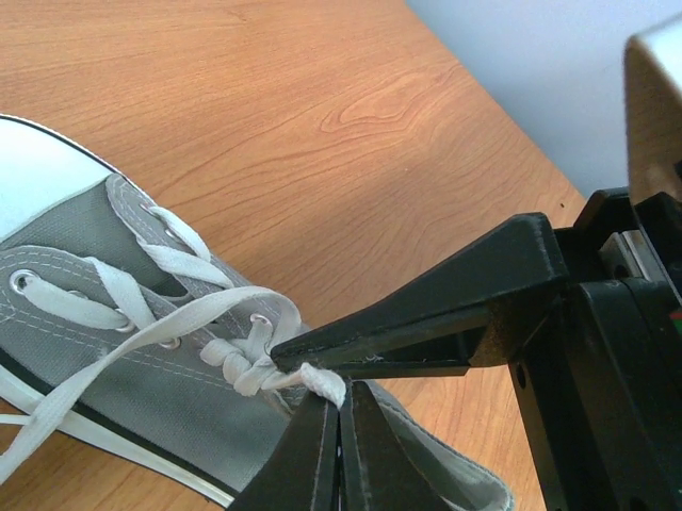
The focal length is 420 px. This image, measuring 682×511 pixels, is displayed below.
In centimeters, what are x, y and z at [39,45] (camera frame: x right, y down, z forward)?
(-16.5, -11.8, 23.0)

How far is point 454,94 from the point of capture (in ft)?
1.597

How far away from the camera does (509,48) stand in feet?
1.871

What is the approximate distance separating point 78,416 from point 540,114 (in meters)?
0.636

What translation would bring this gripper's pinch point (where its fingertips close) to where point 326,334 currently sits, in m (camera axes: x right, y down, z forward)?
(-0.003, -0.014, 0.014)

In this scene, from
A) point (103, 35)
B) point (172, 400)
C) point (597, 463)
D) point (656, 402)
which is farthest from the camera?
point (103, 35)

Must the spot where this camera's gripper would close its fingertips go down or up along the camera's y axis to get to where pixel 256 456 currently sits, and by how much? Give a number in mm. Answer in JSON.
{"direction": "down", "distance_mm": 41}

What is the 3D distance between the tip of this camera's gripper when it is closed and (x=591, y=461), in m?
0.069

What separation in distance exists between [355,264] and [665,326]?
198 mm

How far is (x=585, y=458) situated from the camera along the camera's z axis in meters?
0.109

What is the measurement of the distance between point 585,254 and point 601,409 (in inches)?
1.75

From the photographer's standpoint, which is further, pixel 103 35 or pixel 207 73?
pixel 207 73

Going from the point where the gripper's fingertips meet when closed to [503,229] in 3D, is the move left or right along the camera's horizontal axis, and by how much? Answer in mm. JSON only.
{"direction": "right", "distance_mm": 39}

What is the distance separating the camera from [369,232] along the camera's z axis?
0.294 metres

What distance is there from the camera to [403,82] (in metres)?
0.434

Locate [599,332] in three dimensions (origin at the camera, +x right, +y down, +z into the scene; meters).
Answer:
(0.054, 0.015, 0.084)

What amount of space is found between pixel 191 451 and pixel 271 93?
25.4 cm

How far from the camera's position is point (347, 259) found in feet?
0.887

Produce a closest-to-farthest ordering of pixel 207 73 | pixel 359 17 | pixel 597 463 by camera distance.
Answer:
pixel 597 463, pixel 207 73, pixel 359 17

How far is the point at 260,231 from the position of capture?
24.5 cm

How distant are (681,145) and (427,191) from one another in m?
0.290

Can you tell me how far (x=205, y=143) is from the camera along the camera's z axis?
0.842ft

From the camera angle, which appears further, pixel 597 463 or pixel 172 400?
pixel 172 400

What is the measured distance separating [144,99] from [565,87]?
1.768 ft

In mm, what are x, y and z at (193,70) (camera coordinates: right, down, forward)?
(-98, -127, 282)

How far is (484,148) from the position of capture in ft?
1.495

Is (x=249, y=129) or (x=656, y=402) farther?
(x=249, y=129)
